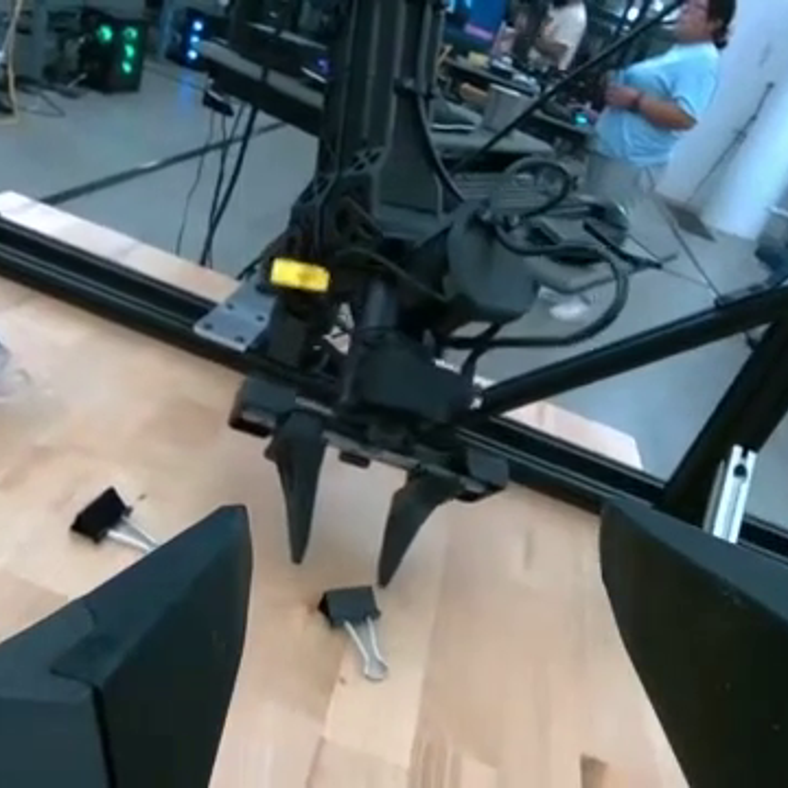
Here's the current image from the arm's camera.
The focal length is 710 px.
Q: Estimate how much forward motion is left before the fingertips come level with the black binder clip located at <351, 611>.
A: Approximately 25 cm.
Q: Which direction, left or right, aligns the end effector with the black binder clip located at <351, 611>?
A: The answer is left.
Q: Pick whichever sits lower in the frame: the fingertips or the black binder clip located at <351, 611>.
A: In the frame, the black binder clip located at <351, 611> appears lower than the fingertips.
